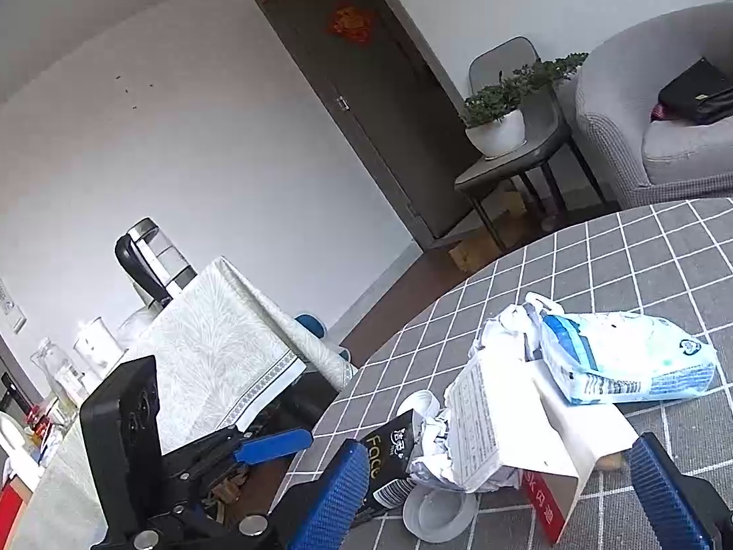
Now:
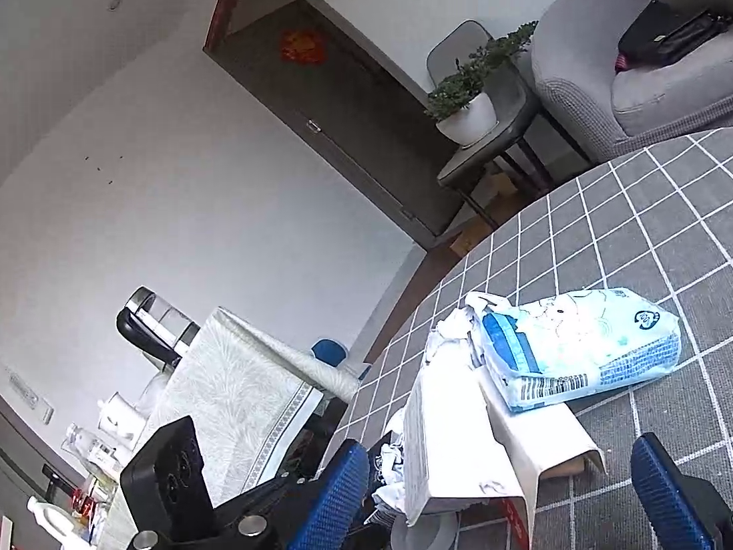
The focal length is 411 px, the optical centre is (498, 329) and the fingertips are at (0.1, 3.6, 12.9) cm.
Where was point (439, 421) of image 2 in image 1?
[497, 399]
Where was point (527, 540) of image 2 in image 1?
[559, 524]
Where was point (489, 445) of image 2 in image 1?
[545, 430]
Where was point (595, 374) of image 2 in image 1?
[647, 383]
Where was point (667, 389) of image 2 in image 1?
[696, 410]
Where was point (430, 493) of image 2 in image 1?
[502, 462]
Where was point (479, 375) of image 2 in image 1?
[533, 368]
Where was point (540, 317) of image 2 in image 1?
[598, 327]
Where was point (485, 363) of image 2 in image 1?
[542, 358]
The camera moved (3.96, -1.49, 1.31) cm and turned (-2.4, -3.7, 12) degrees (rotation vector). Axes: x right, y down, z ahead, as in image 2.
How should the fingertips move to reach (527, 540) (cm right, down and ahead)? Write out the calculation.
In image 1: (559, 524)
Lens distortion: too large to triangulate
Depth ≈ 14.3 cm
Right of the camera ≈ 1.1 cm
Down from the camera ≈ 8.1 cm
From the fingertips = (right, down, depth) - fingertips = (1.1, 8.1, 14.3) - (0.1, 3.6, 12.9) = (1.0, 4.5, 1.4) cm
Is that point where the fingertips would close? no
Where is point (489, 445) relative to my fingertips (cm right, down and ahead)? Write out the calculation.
In image 1: (545, 430)
Lens distortion: small
Corrected for the turn = (545, 430) rotated by (2.4, 3.7, -12) degrees = (590, 398)
Shift in x = 590 - 489 = 101 px
Pixels from centre = 590 - 498 = 92 px
Depth = (focal length · move right - pixels from centre · move ahead) / shift = (411 · 3.96 - 92 · 1.31) / 101 = (1627.56 - 120.52) / 101 = 1507.04 / 101 = 14.9 cm
Right of the camera ≈ -0.4 cm
Down from the camera ≈ 4.4 cm
From the fingertips = (right, down, depth) - fingertips = (-0.4, 4.4, 14.9) - (0.1, 3.6, 12.9) = (-0.5, 0.8, 2.0) cm
Is that point where the fingertips would close? no
